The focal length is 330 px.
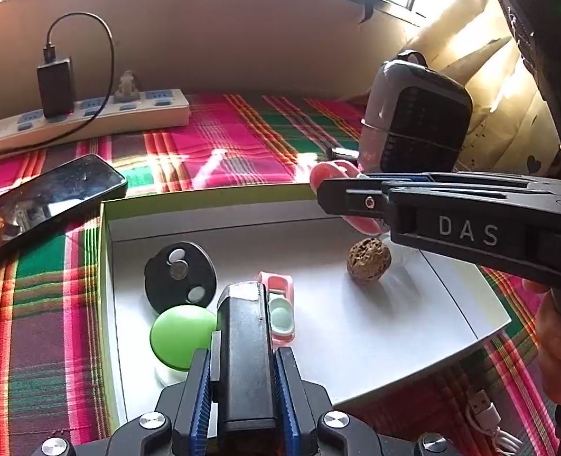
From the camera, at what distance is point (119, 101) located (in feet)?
1.095

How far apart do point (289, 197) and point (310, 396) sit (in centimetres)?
16.2

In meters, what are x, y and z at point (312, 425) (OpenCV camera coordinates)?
(0.010, 0.049, 0.072)

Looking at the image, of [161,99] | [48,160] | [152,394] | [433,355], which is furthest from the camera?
[161,99]

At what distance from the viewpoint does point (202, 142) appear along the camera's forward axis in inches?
12.72

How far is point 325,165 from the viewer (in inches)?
6.76

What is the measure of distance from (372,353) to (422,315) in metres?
0.057

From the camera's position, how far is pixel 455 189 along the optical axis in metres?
0.094

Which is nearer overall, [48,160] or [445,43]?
[48,160]

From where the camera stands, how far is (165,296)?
0.535ft

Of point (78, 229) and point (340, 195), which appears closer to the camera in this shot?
point (340, 195)

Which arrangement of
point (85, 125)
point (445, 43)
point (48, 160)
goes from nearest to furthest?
point (48, 160)
point (85, 125)
point (445, 43)

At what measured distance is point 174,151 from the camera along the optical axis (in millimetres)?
309

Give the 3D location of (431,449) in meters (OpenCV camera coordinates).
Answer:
(0.039, 0.051, 0.060)

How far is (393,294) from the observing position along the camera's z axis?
21.7 cm

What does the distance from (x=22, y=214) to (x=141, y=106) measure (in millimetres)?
192

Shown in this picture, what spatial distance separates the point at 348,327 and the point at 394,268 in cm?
7.4

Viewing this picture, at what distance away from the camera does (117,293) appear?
0.555ft

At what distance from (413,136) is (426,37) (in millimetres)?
341

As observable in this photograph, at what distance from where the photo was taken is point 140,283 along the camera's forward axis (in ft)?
0.585

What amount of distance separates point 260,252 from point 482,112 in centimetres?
60.7

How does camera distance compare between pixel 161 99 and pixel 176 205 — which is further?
pixel 161 99

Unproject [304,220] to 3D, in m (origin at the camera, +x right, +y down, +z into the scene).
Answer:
(0.018, -0.006, 0.253)
